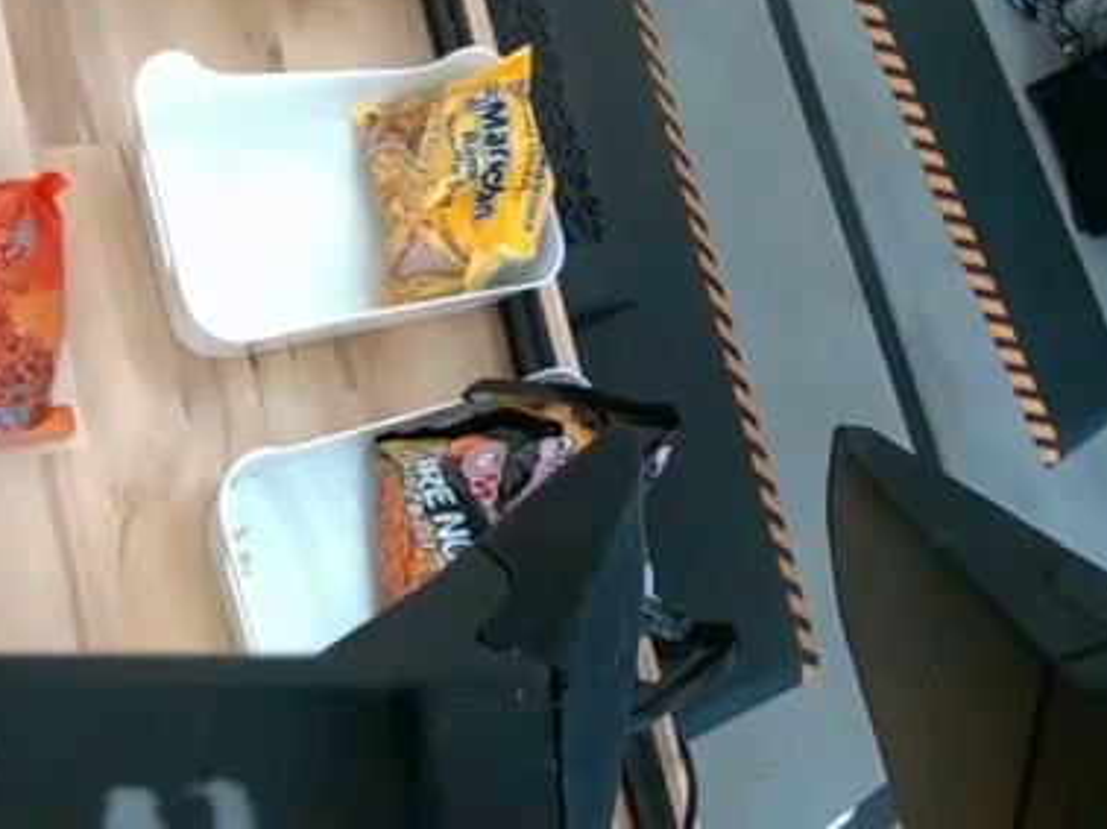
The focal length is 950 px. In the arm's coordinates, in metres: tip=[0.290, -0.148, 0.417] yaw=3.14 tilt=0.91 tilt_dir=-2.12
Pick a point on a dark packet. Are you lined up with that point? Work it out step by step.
Dark packet: at (470, 487)
Where the gripper would land, going straight down: (168, 631)
Error right in the image ~ 0.106 m
Error up in the image ~ 0.064 m
Image right, in the arm's axes = (cos(yaw), sin(yaw)) = (cos(3.14), sin(3.14)) = (-1.000, 0.002)
Image up, in the arm's axes = (-sin(yaw), cos(yaw)) = (-0.002, -1.000)
Move = error right * image right + error up * image up = 0.106 * (-1.000, 0.002) + 0.064 * (-0.002, -1.000) = (-0.106, -0.064) m
Target = tip + move = (0.290, -0.148) + (-0.106, -0.064) = (0.184, -0.212) m
Length of the move = sqrt((-0.106)**2 + (-0.064)**2) = 0.124 m
Lined up (within 0.02 m)? 0.124 >= 0.02, so no
